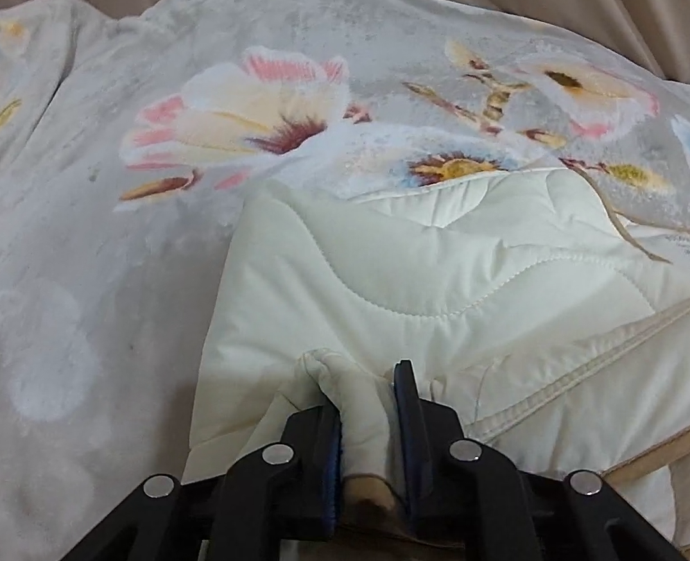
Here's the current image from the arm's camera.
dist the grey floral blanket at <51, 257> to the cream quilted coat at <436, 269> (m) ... 0.220
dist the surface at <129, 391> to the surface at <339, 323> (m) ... 0.093
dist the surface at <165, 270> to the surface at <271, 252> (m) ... 0.064
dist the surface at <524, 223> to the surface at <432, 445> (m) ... 0.146
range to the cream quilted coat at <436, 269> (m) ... 0.162
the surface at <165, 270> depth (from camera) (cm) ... 18.7
